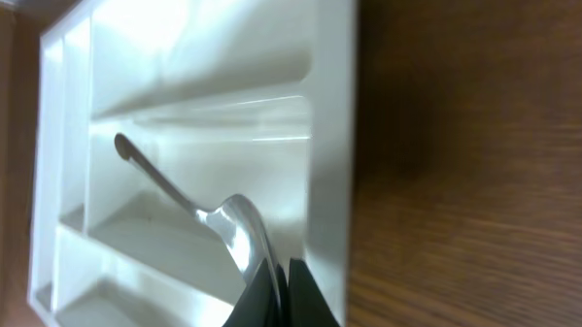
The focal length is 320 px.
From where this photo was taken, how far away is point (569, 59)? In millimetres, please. 114 mm or so.
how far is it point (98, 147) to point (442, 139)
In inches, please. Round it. approx 11 in
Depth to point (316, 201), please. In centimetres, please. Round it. Its depth is about 12 cm.
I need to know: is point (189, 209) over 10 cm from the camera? Yes.
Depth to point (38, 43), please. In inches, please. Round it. It's 23 in away.
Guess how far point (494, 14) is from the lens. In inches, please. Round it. The depth is 5 in.
